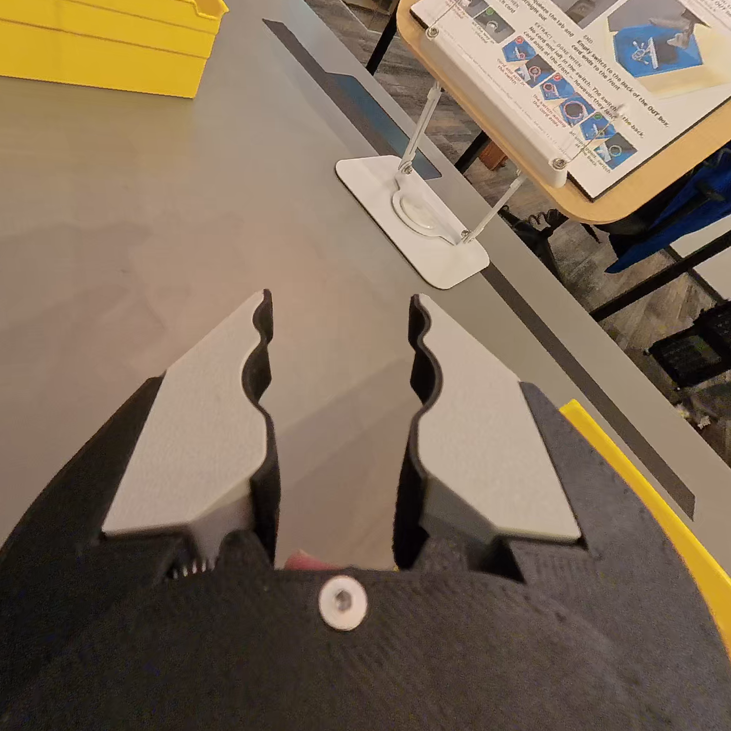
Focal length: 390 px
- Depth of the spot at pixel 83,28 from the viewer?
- 0.300 m
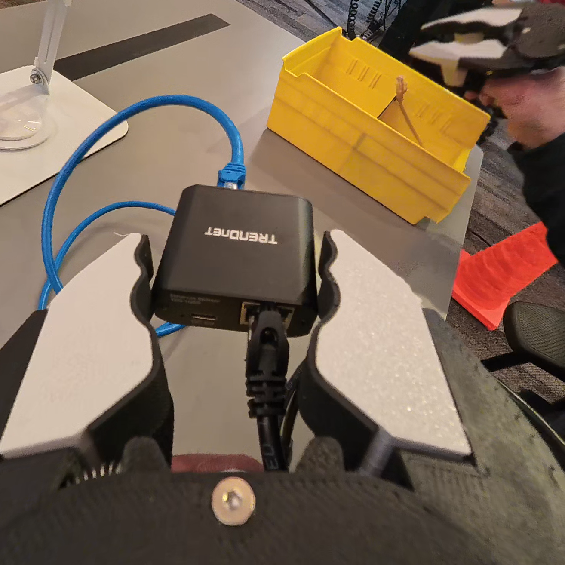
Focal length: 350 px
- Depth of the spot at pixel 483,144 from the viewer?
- 2.581 m
